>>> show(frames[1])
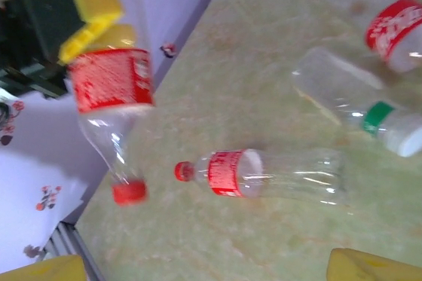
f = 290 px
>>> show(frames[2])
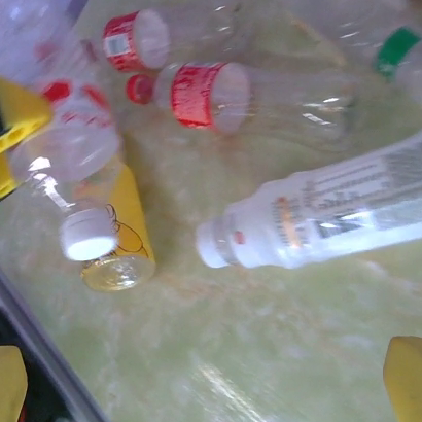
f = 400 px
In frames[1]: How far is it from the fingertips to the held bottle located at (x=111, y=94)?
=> 16.9 centimeters, roughly.
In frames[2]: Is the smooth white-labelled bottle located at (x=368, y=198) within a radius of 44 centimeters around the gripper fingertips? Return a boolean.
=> true
